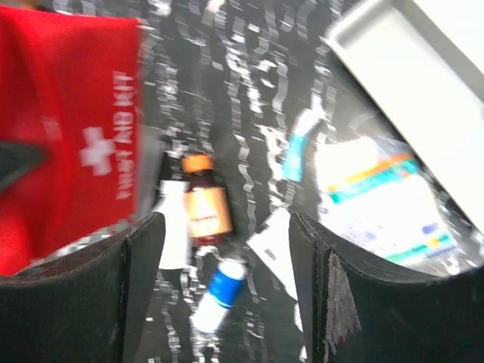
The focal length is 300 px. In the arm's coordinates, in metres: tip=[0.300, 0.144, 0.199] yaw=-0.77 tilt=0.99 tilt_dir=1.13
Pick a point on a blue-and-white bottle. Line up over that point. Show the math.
Blue-and-white bottle: pixel (219, 291)
Going straight down, the gripper lands at: (305, 205)
Error right in the image ≈ -0.083 m
Error up in the image ≈ -0.092 m
Image right, in the arm's axes = (cos(yaw), sin(yaw)) = (cos(-0.77), sin(-0.77)) = (0.718, -0.696)
Image up, in the arm's axes = (-sin(yaw), cos(yaw)) = (0.696, 0.718)
Move = error right × image right + error up × image up = -0.083 × (0.718, -0.696) + (-0.092) × (0.696, 0.718) = (-0.124, -0.008) m
New position = tip + move = (0.300, 0.144) + (-0.124, -0.008) = (0.176, 0.136) m
Distance to move = √((-0.124)² + (-0.008)²) = 0.124 m
Already lined up (within 0.02 m)? 0.124 ≥ 0.02, so no
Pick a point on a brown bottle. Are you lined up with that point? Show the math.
Brown bottle: pixel (203, 204)
Going straight down, the gripper lands at: (305, 205)
Error right in the image ≈ -0.099 m
Error up in the image ≈ 0.000 m
Image right, in the arm's axes = (cos(yaw), sin(yaw)) = (cos(-0.77), sin(-0.77)) = (0.718, -0.696)
Image up, in the arm's axes = (-sin(yaw), cos(yaw)) = (0.696, 0.718)
Move = error right × image right + error up × image up = -0.099 × (0.718, -0.696) + 0.000 × (0.696, 0.718) = (-0.071, 0.069) m
New position = tip + move = (0.300, 0.144) + (-0.071, 0.069) = (0.229, 0.213) m
Distance to move = √((-0.071)² + 0.069²) = 0.099 m
Lined up (within 0.02 m)? 0.099 ≥ 0.02, so no
